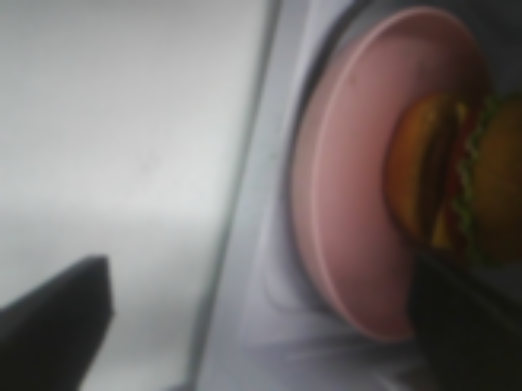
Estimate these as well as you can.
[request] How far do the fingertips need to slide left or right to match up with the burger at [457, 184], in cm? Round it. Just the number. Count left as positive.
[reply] -12
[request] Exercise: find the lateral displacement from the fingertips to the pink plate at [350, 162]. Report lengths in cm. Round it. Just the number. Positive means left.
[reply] -6
